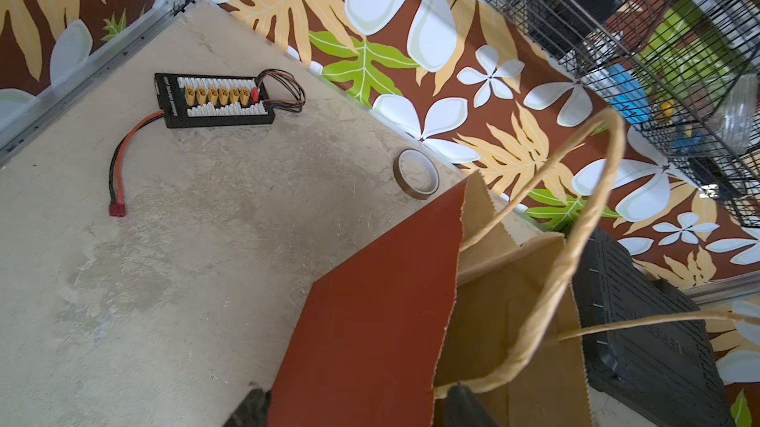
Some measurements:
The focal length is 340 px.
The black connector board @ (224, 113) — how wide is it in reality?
About 7.1 centimetres.

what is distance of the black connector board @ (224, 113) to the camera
Somewhere near 44.8 centimetres.

